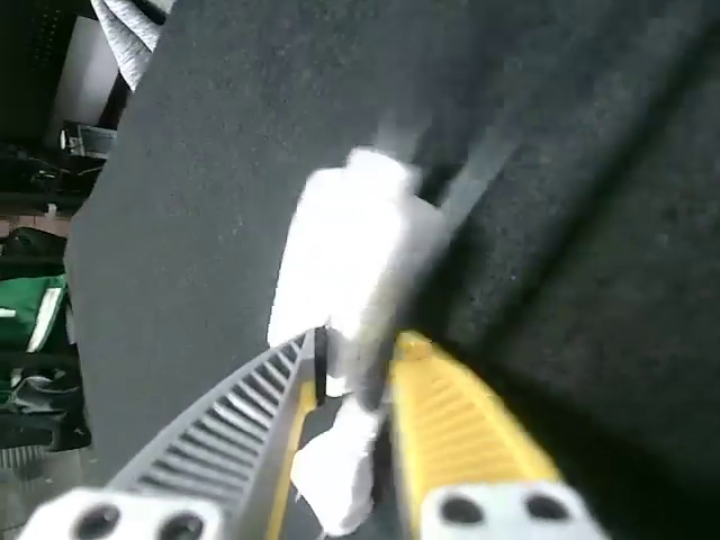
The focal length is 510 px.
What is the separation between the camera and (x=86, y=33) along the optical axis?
62.70 inches

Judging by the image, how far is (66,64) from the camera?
164.2 cm

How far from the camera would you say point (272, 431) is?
0.097m

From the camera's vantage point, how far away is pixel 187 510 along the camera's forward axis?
0.075m

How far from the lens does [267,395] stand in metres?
0.104

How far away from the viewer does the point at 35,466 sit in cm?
222.0

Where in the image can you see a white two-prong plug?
(343, 253)

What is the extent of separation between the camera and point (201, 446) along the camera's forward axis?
0.092 metres
